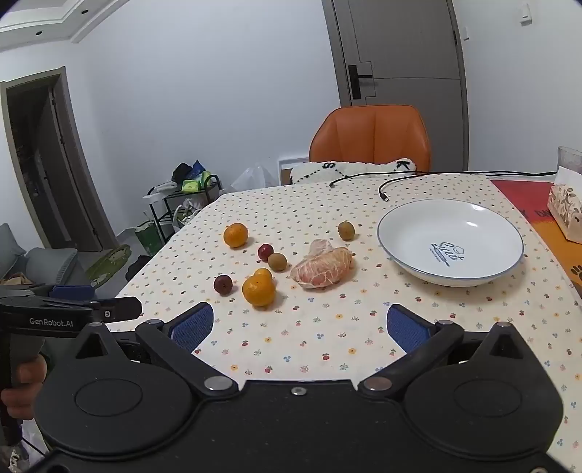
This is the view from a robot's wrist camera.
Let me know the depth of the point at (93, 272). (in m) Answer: Its depth is about 2.045 metres.
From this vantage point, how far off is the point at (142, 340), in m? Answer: Depth: 0.072 metres.
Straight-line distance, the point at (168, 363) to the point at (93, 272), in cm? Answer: About 279.2 centimetres.
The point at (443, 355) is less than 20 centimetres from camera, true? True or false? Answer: true
